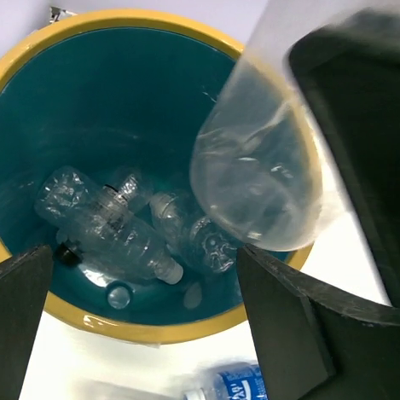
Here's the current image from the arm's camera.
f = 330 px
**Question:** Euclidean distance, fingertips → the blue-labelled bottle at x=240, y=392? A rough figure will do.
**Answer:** The blue-labelled bottle at x=240, y=392 lies roughly 13 inches from the fingertips.

